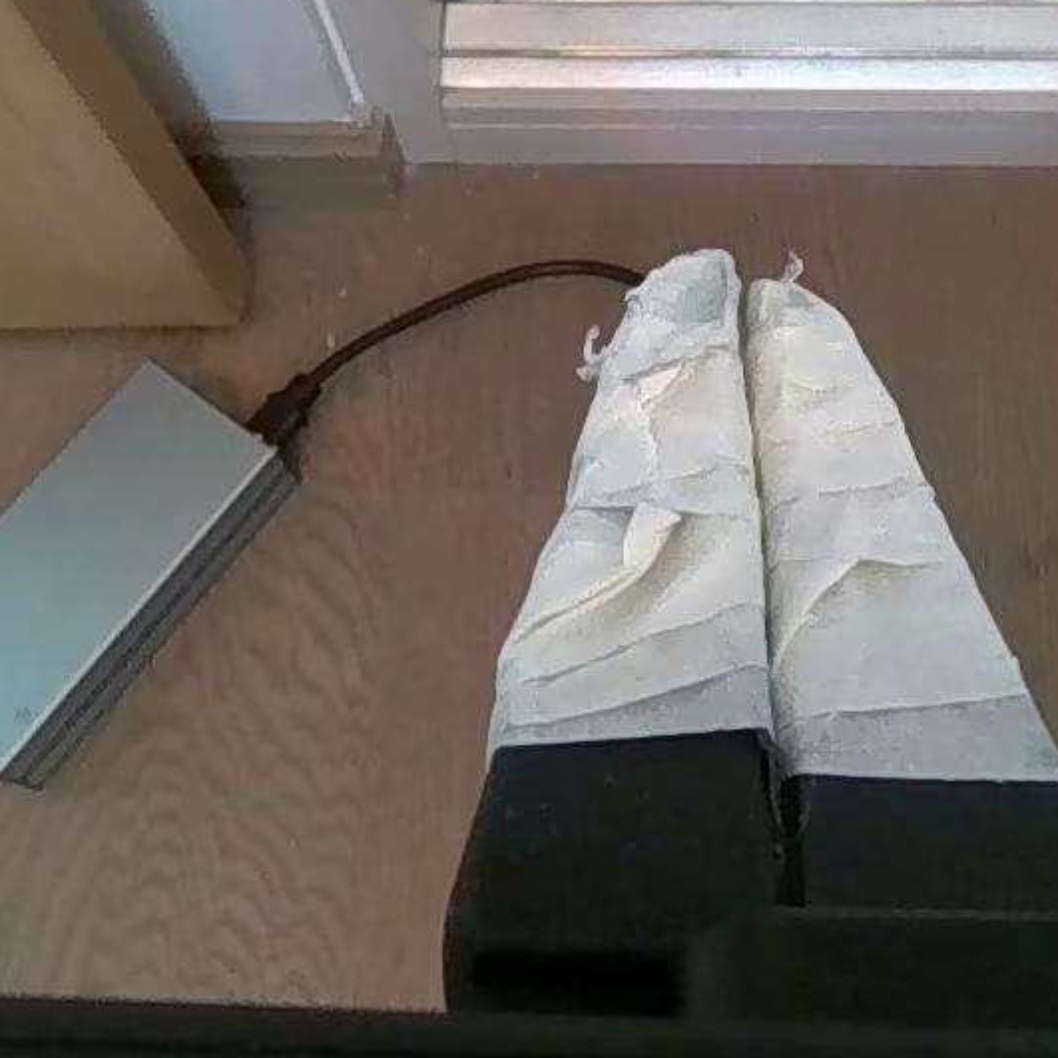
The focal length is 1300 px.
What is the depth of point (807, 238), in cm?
82.8
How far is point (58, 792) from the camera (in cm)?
70.7
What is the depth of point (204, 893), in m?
0.682
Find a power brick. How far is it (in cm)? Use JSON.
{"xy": [84, 570], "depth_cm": 70.0}
